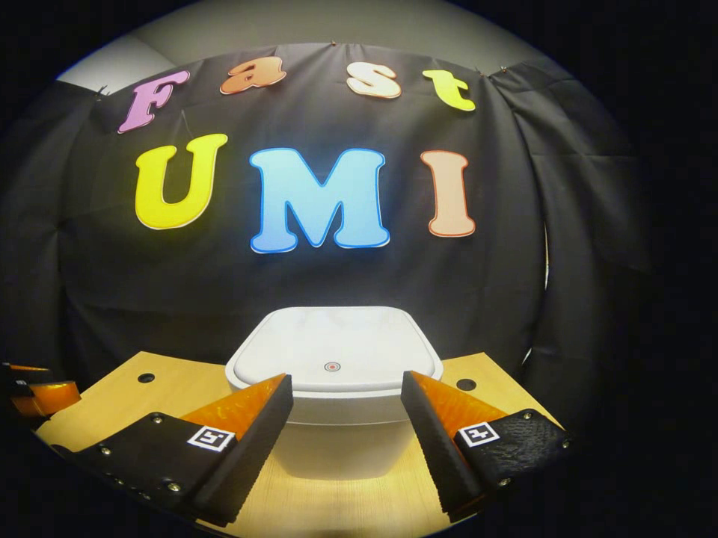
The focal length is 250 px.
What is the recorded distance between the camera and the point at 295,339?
0.250m

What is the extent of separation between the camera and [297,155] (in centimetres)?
52.8

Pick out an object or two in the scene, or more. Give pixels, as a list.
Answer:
- tabletop (146,377)
- bin (332,440)

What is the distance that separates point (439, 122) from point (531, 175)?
39.5 cm

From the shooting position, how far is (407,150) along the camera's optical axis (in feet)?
1.941

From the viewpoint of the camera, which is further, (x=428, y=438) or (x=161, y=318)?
(x=161, y=318)

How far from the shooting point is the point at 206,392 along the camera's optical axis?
40.2cm

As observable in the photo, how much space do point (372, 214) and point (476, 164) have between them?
0.417 meters

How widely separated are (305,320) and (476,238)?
592 mm

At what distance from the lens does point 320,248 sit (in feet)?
1.881

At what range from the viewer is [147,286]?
1.572ft

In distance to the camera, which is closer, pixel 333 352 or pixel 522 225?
pixel 333 352

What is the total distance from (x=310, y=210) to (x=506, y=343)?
81.5 cm

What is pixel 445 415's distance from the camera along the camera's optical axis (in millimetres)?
87

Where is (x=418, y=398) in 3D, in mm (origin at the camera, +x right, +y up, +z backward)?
(34, -80, -111)

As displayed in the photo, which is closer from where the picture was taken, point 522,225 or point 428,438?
point 428,438

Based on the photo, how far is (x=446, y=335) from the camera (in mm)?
690

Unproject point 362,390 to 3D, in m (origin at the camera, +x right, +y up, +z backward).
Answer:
(0.004, -0.112, -0.172)
